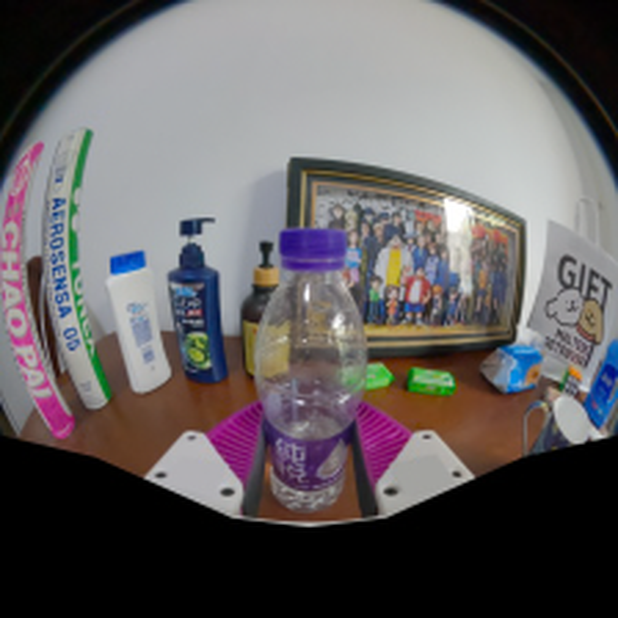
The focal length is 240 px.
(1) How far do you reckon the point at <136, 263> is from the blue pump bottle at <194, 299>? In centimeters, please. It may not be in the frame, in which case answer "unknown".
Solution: ~9.7 centimetres
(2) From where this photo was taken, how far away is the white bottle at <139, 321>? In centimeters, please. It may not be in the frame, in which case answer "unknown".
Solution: ~25.9 centimetres
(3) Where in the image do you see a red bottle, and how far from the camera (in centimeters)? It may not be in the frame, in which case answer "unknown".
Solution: unknown
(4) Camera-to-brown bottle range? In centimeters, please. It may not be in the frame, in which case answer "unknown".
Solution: ~31.3 centimetres
